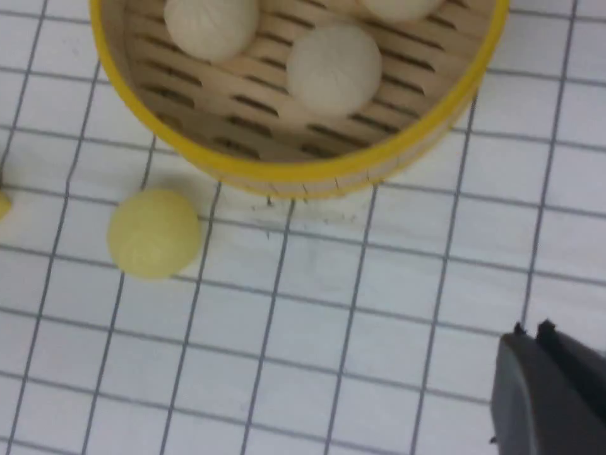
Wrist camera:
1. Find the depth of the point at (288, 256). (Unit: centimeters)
Along the camera's viewing axis, the point at (288, 256) is 34.6 centimeters out.
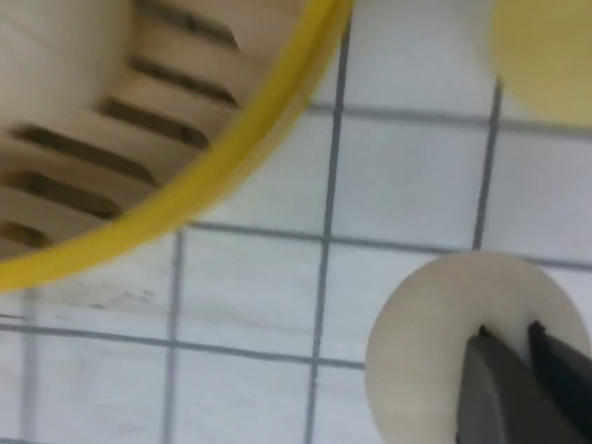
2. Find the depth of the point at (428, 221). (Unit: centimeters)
Along the camera's viewing axis, the point at (428, 221) is 19.8 centimeters out.
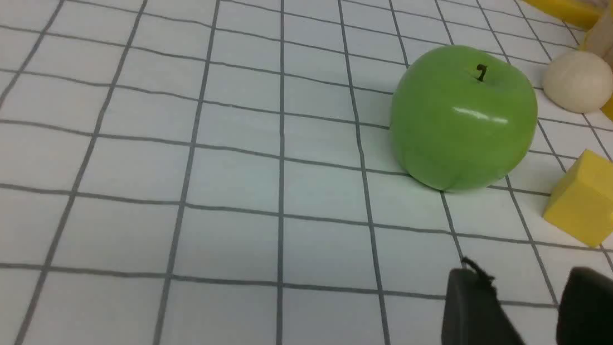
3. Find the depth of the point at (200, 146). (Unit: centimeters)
Along the camera's viewing axis, the point at (200, 146) is 27.2 centimeters out.
